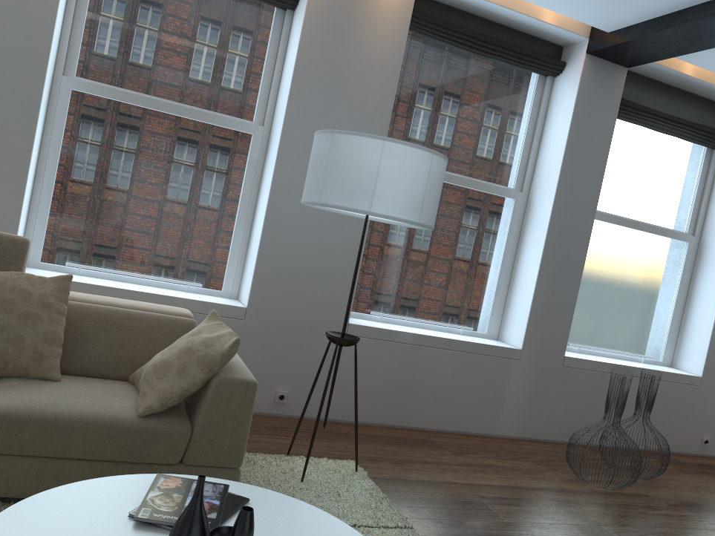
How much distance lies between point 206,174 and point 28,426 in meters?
2.24

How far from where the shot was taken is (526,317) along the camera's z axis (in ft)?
16.1

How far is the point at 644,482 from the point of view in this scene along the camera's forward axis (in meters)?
4.50

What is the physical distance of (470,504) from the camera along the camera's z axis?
344cm

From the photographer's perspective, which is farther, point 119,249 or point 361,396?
point 361,396

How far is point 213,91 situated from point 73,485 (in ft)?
9.89

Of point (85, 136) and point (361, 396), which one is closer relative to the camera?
point (85, 136)

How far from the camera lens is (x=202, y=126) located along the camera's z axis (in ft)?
13.9

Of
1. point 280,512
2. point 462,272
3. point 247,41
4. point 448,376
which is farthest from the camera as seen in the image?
point 462,272

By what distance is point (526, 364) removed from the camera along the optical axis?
4.93m

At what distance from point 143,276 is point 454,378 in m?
2.25

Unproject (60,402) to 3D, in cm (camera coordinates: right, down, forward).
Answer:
(-115, 52, 255)

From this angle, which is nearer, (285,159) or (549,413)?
(285,159)

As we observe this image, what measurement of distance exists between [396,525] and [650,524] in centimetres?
168

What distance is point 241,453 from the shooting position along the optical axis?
8.90ft

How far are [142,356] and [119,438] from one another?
23.2 inches

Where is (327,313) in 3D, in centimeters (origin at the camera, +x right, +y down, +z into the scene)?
(-20, 30, 433)

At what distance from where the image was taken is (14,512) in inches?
64.2

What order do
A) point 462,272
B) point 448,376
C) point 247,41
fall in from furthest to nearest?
point 462,272
point 448,376
point 247,41

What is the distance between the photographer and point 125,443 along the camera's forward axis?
2533 millimetres

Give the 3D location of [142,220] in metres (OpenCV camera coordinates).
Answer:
(-1.37, -0.30, 4.18)

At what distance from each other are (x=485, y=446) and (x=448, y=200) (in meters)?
1.79

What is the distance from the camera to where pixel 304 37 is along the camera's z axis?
13.4 ft
